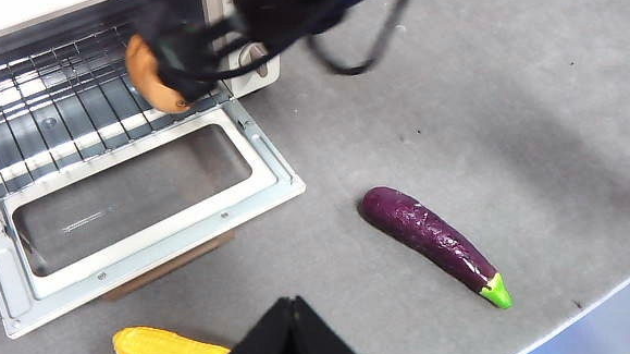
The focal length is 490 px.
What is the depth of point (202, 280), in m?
0.489
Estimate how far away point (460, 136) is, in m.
0.582
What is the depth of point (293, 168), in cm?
55.9
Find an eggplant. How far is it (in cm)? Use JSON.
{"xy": [388, 209], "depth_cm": 49.7}
